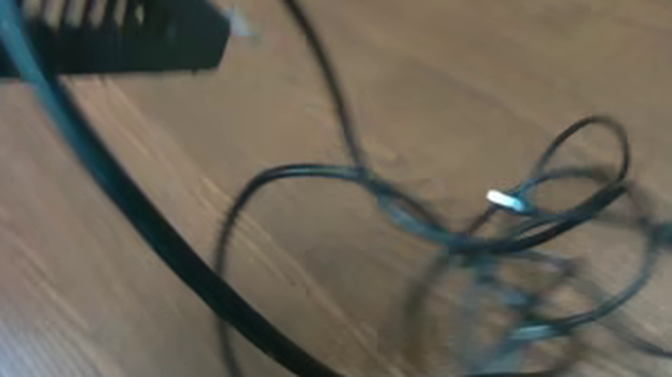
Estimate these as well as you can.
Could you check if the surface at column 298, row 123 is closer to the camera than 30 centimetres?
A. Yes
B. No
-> B.
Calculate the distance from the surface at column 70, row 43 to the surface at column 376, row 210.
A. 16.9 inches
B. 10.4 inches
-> A.
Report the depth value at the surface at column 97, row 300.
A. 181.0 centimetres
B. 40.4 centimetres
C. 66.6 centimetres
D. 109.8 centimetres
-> C.
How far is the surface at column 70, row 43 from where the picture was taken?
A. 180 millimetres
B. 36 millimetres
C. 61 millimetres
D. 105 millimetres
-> A.
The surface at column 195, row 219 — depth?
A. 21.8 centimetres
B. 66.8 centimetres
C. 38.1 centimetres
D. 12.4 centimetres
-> B.
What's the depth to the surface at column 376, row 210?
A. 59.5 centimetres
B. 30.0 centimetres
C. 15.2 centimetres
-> A.
